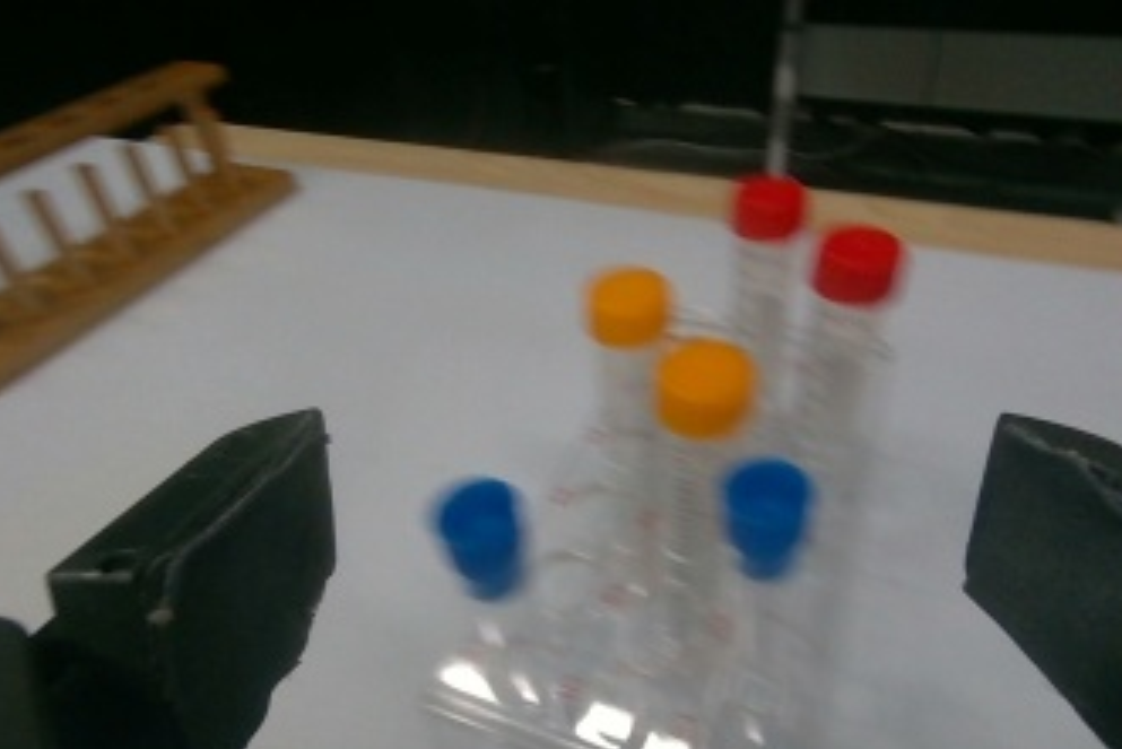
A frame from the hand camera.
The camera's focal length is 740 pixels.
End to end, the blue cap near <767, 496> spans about 0.02 m.
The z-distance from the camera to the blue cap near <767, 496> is 0.13 m.
